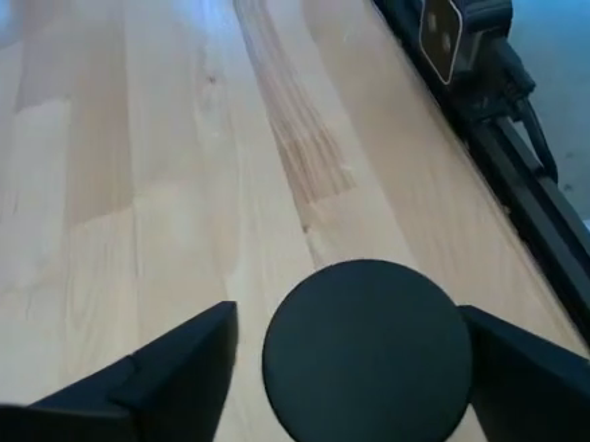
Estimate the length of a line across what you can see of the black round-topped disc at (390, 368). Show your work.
Actual size ~ 4.4 cm
Edge pixels: (262, 352), (470, 378)
Apparent size = sqrt((470 - 262)**2 + (378 - 352)**2) = 210 px
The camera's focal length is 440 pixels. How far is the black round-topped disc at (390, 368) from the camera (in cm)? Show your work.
Depth = focal length * actual size / apparent size = 440 * 4.4 / 210 = 9.2 cm
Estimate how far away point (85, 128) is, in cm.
30.9
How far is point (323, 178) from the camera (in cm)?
24.5
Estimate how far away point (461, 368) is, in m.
0.089
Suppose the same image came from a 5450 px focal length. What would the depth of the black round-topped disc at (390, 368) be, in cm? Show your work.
Depth = focal length * actual size / apparent size = 5450 * 4.4 / 210 = 114.2 cm
